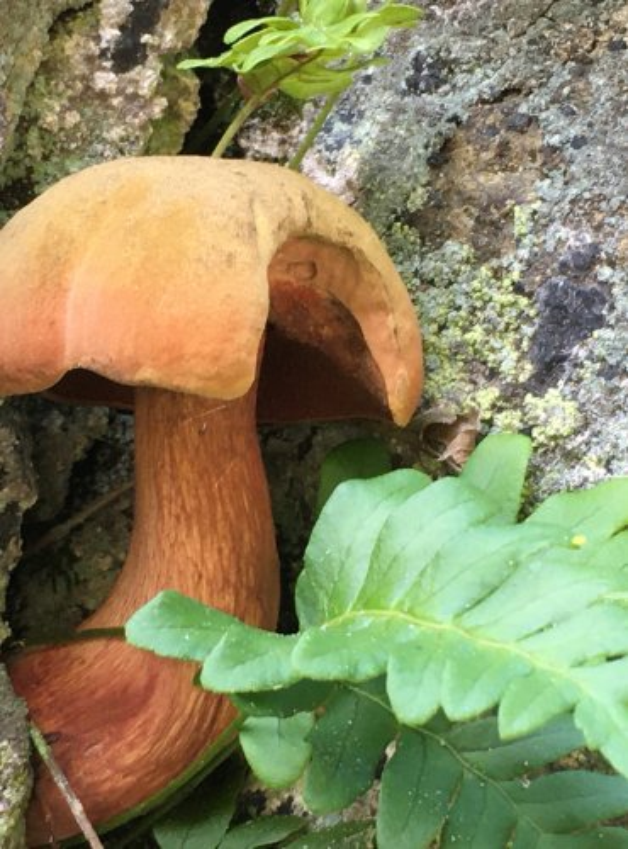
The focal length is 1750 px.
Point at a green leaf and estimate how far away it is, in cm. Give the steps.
Pixel: (348, 542)
Edges: (301, 624), (404, 469)
Apparent size = √((404 − 301)² + (624 − 469)²) = 186 px
True size ≈ 3.5 cm
Distance = focal length × true size ÷ apparent size = 1750 × 3.5 ÷ 186 = 32.9 cm
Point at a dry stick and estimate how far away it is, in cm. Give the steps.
Pixel: (77, 520)
Edges: (24, 556), (131, 483)
Apparent size = √((131 − 24)² + (556 − 483)²) = 130 px
True size ≈ 3.0 cm
Distance = focal length × true size ÷ apparent size = 1750 × 3.0 ÷ 130 = 40.4 cm
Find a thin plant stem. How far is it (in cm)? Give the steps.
Pixel: (313, 131)
Edges: (291, 168), (336, 92)
Apparent size = √((336 − 291)² + (168 − 92)²) = 88 px
True size ≈ 2.0 cm
Distance = focal length × true size ÷ apparent size = 1750 × 2.0 ÷ 88 = 39.8 cm
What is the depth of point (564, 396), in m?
0.379
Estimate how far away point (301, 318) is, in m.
0.385
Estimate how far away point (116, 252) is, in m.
0.325
